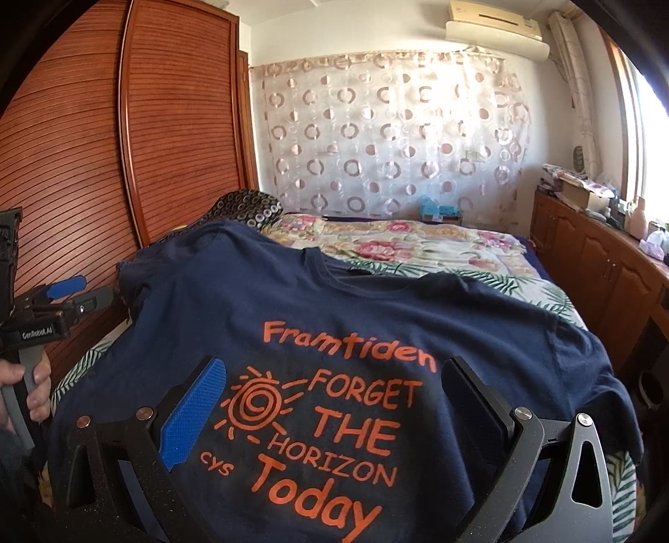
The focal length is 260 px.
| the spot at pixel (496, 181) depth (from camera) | 1.6 m |
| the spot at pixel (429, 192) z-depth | 1.8 m |
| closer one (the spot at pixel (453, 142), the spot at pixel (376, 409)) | the spot at pixel (376, 409) |
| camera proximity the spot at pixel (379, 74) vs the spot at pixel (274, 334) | the spot at pixel (274, 334) |
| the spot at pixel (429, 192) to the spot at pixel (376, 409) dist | 2.0 m |
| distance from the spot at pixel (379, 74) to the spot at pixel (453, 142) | 0.8 m |
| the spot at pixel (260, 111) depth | 1.8 m |
